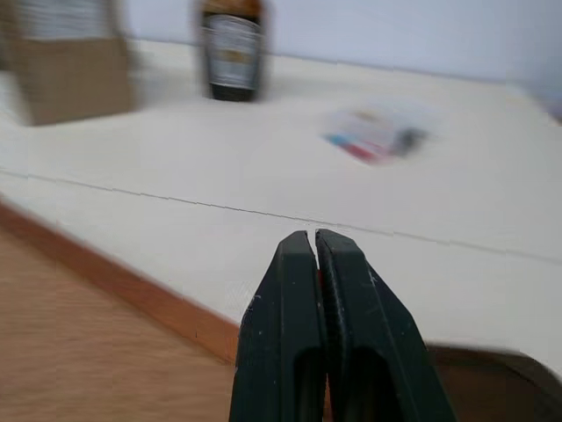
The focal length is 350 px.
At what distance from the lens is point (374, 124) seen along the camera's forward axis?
377 mm

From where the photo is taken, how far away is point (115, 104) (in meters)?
0.350

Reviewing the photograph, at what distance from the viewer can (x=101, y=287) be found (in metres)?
0.178

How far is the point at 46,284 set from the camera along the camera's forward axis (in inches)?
6.96

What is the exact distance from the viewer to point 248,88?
1.312 feet

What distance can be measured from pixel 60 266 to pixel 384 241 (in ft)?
0.651

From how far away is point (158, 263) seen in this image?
20.2 cm

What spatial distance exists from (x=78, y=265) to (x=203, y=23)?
0.281m

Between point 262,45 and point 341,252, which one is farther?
point 262,45

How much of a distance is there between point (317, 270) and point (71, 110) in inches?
13.67

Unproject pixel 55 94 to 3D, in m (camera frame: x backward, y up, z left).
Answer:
(-0.316, 0.108, 0.204)

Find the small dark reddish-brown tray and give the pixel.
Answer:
(500,387)

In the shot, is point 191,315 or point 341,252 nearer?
point 341,252

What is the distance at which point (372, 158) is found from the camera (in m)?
0.325

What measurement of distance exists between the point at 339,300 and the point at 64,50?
35.1 centimetres

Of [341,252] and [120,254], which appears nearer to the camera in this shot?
[341,252]

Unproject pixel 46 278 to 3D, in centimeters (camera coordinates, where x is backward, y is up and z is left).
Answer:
(-18.0, -3.5, 12.0)

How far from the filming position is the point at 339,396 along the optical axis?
6.3 cm
